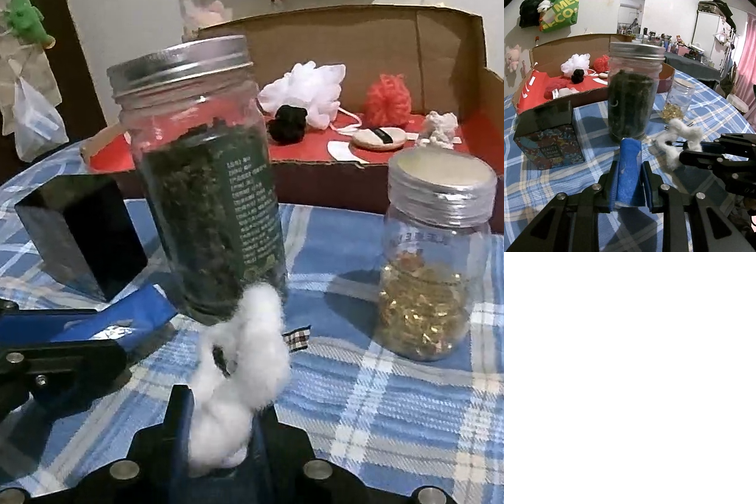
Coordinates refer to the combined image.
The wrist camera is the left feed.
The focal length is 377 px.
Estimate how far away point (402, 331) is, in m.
0.141
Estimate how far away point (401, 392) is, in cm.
13.1
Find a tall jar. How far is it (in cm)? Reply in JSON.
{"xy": [204, 181], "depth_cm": 13.6}
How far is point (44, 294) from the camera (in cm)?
24.4
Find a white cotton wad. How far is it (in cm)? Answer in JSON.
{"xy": [244, 370], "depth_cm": 11.3}
